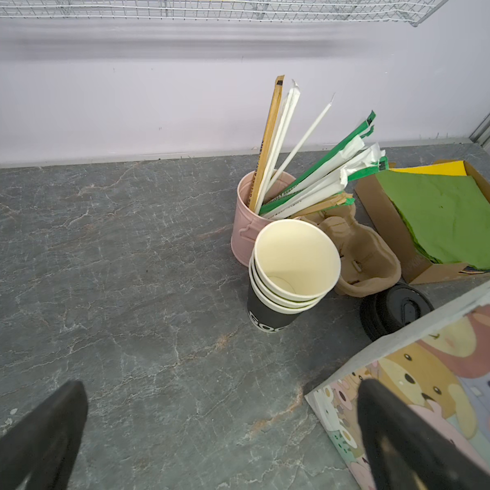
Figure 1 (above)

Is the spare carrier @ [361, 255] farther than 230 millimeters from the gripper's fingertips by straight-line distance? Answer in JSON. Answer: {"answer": true}
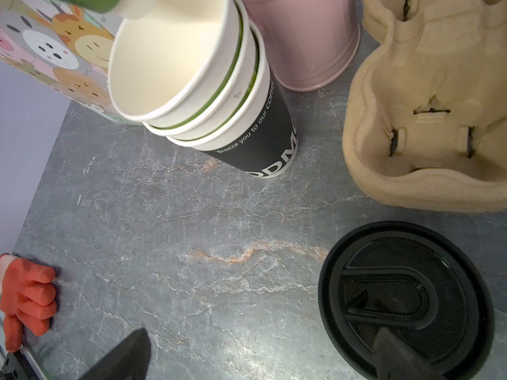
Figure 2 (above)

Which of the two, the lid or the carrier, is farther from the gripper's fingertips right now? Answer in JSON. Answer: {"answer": "carrier"}
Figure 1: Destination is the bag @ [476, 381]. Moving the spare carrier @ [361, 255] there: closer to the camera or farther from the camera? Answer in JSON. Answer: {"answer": "closer"}
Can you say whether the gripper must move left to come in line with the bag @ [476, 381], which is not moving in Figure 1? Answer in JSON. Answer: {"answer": false}
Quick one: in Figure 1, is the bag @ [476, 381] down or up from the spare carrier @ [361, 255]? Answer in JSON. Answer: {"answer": "down"}
